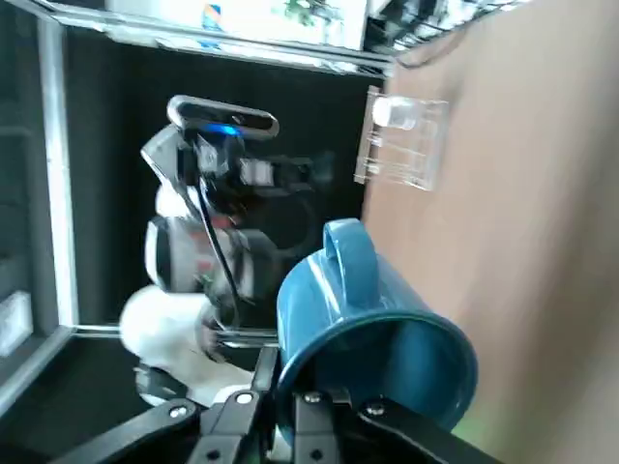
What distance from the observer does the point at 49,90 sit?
1.216 m

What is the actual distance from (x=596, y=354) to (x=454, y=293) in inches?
13.92

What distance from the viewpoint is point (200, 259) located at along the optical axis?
41.2 centimetres

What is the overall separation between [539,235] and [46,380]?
56.32 inches

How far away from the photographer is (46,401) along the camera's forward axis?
111.6 centimetres

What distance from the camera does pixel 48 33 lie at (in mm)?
1169

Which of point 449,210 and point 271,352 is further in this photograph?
point 449,210

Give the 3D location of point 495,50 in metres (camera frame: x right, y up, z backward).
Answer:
(0.376, 0.372, -0.754)

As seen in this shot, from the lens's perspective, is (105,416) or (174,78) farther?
(174,78)

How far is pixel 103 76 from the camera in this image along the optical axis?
126.4 cm

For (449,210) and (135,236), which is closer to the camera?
(449,210)

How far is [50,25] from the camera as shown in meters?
1.166

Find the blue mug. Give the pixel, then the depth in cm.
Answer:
(372, 333), 19.1 cm

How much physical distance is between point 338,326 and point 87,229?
1535 millimetres

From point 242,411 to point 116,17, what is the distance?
1.489 meters

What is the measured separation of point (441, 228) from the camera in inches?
35.90

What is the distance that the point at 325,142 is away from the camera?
1.422m

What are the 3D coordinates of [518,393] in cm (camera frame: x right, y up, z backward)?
(34.4, -26.5, -61.4)
